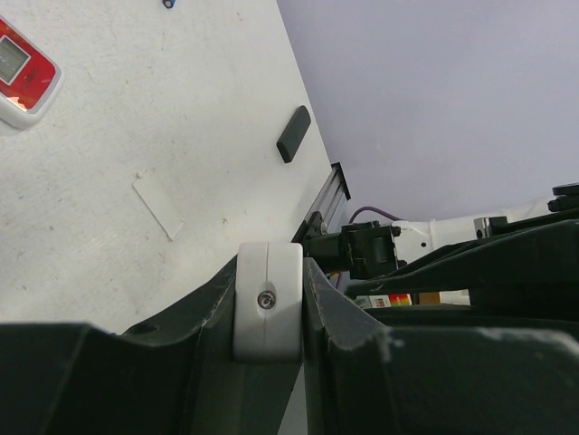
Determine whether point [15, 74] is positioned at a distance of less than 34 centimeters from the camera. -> yes
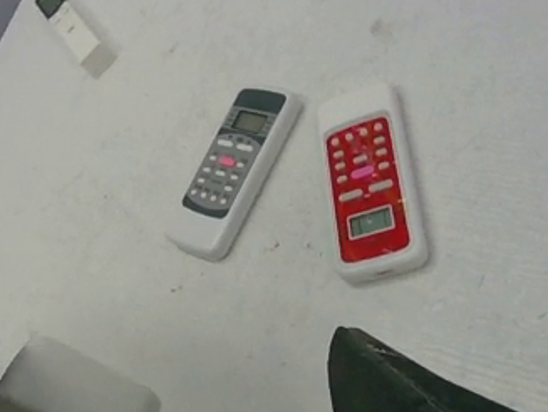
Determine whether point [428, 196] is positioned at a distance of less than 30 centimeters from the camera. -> no
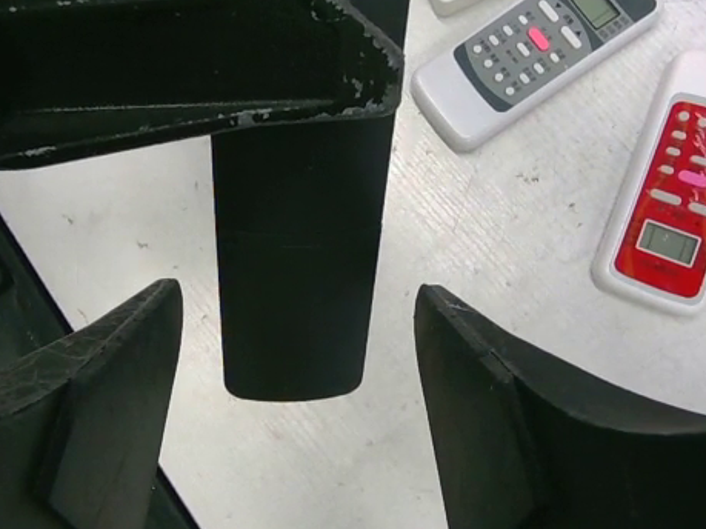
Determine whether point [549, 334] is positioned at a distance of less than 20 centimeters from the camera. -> no
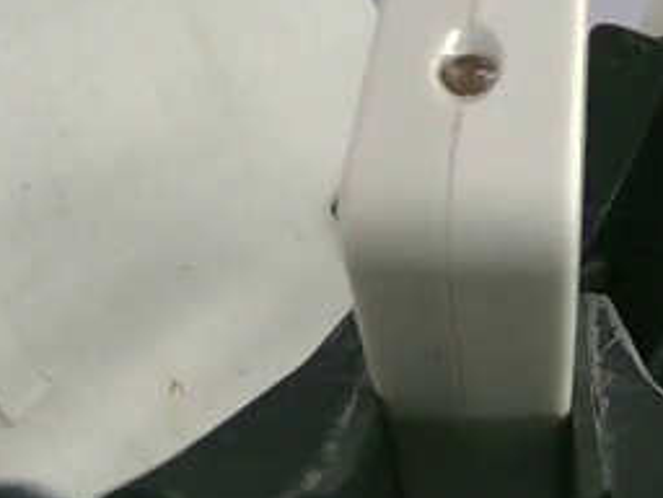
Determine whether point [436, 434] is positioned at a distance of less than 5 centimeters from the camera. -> no
